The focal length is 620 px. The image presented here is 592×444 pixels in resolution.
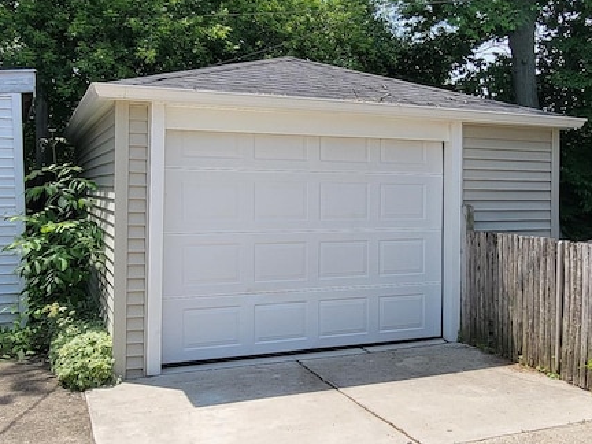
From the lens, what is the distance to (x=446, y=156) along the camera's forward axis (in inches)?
257

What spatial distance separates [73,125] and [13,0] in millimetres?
4865

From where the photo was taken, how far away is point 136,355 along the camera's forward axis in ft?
17.9

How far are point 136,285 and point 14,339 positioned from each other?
176 centimetres

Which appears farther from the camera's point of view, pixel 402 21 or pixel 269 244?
pixel 402 21

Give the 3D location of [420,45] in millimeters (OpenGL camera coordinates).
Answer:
(2844, 4030, -14126)

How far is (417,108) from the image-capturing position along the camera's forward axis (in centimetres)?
605

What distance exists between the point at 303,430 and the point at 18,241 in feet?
12.7

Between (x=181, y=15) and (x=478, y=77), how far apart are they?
6.63 metres

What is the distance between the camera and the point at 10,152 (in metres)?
7.26

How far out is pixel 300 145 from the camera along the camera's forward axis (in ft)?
19.8

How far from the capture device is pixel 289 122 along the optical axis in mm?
5906

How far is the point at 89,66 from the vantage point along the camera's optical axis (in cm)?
1077

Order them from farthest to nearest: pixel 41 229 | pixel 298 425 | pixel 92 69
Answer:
pixel 92 69
pixel 41 229
pixel 298 425

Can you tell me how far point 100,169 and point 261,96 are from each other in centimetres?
211

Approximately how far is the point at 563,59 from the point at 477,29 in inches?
96.5

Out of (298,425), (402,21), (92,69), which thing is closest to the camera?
(298,425)

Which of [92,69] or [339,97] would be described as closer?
[339,97]

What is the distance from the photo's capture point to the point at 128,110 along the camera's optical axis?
5325mm

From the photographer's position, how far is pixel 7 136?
7.26 meters

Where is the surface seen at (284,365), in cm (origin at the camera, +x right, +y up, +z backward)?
(-10, -131, -572)

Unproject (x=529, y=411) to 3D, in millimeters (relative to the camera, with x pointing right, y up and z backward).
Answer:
(1697, -1379, -4407)

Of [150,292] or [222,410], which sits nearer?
[222,410]
